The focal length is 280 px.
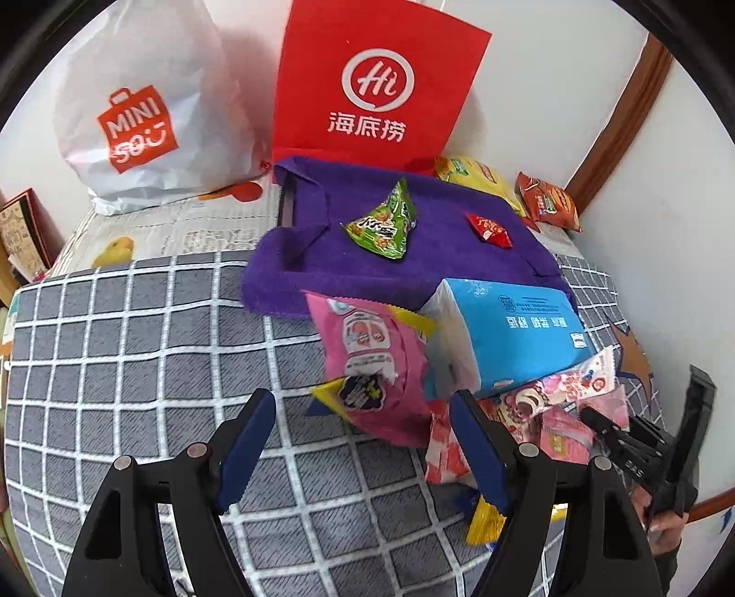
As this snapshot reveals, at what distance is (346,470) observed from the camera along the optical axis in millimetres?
162

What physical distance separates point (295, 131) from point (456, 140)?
1.001ft

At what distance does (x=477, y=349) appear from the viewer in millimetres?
170

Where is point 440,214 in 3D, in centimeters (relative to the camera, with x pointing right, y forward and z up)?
(10.6, 35.3, 14.2)

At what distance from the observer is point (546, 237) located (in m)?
0.440

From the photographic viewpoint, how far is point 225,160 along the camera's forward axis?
267 mm

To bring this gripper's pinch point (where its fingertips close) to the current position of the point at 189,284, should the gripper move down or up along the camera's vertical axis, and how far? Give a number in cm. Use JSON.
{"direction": "up", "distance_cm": 6.4}

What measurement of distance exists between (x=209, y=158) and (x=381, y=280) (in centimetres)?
24.4

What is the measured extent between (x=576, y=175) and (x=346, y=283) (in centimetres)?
70.4

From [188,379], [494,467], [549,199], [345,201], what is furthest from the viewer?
[549,199]

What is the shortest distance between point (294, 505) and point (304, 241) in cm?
21.9

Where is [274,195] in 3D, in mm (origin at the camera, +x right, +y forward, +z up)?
(-107, 314, 153)

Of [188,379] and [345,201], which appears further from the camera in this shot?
[345,201]

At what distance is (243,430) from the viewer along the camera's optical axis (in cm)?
7.9

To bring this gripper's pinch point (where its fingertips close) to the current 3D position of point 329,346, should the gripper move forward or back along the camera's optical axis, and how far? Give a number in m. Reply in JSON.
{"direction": "forward", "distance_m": 0.022}

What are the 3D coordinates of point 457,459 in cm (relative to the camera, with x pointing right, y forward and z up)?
(5.9, 15.2, -8.7)

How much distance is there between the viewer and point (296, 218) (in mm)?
277

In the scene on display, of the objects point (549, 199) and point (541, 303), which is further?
point (549, 199)

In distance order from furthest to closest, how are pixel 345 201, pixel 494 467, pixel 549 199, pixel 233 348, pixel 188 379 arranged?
1. pixel 549 199
2. pixel 345 201
3. pixel 233 348
4. pixel 188 379
5. pixel 494 467

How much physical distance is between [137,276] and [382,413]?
23.1 cm

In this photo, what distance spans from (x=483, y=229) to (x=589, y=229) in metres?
0.479

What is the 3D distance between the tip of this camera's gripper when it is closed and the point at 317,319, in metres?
0.049

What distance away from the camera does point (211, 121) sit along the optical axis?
0.691 feet

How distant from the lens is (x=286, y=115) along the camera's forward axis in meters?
0.258

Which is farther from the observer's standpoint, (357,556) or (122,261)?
(122,261)

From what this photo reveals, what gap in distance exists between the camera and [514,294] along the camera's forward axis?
20.6 centimetres

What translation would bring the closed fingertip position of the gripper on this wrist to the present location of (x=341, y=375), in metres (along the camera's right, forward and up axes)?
(-0.011, 0.020, 0.005)
